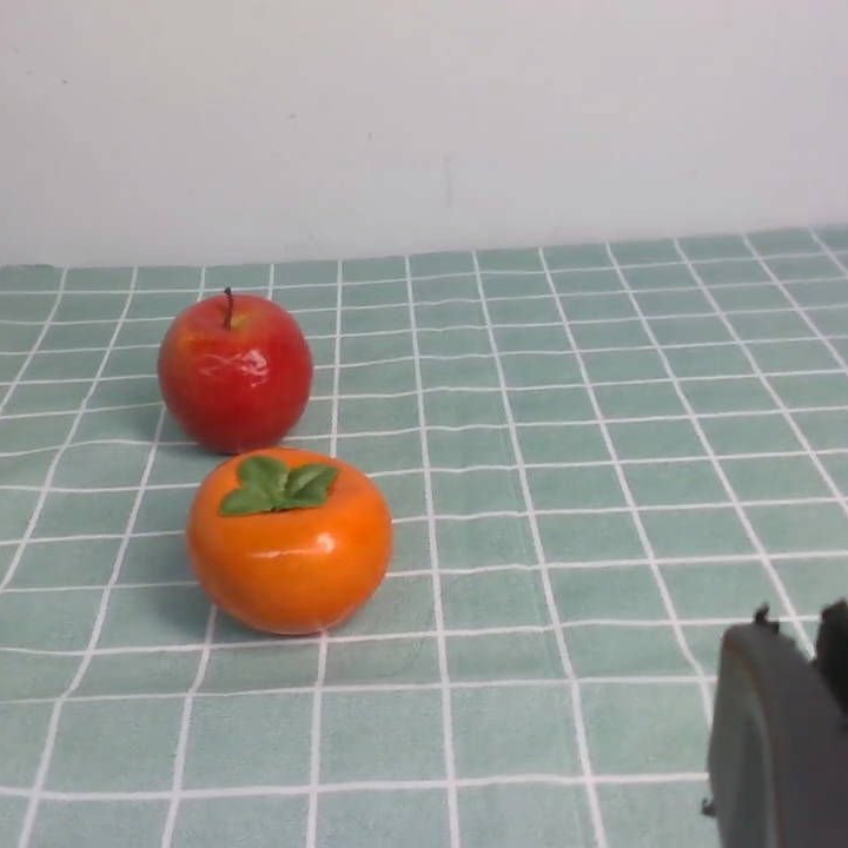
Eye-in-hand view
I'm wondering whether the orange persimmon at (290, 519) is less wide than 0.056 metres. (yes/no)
No.
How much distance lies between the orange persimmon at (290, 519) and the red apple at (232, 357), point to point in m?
0.14 metres.
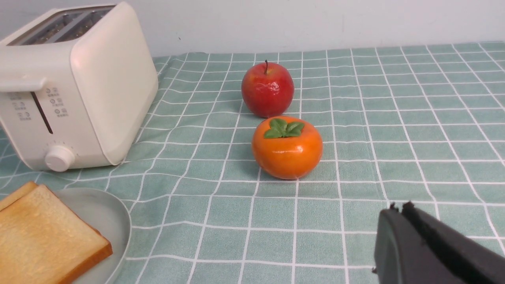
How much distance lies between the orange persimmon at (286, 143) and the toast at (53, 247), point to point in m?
0.25 metres.
